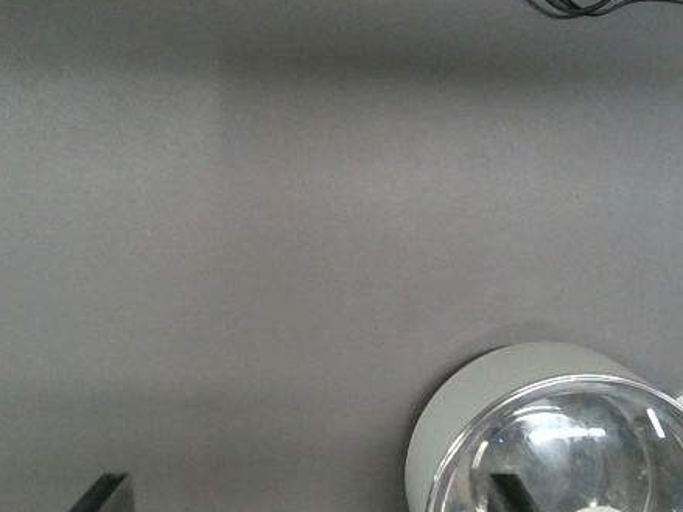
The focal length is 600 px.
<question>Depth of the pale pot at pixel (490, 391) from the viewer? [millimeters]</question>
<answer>around 471 millimeters</answer>
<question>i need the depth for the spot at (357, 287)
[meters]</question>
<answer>around 0.572 meters</answer>
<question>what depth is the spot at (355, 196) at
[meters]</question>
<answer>around 0.570 meters</answer>
